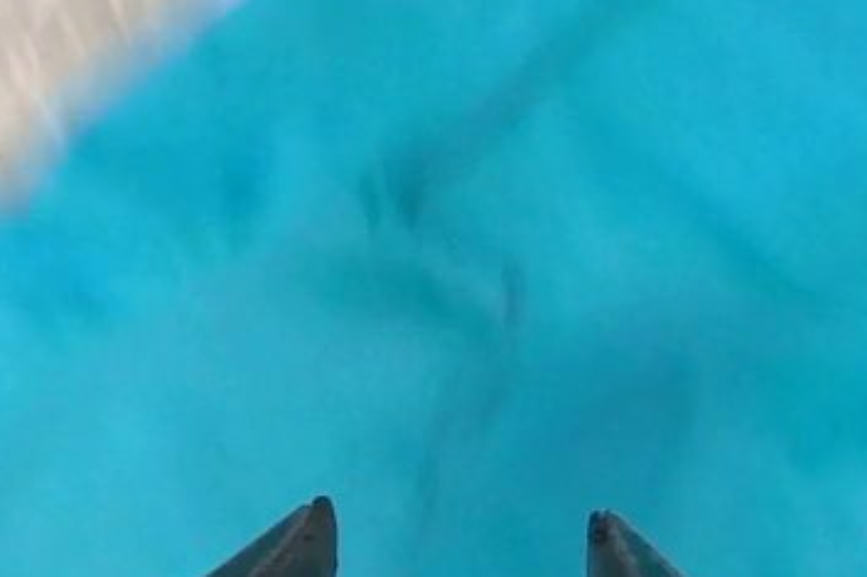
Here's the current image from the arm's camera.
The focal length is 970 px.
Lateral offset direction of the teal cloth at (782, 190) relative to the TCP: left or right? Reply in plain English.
The teal cloth lies to the gripper's right.
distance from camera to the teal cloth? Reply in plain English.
The range from the camera to the teal cloth is 31.9 cm.
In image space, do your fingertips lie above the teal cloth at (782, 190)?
No.
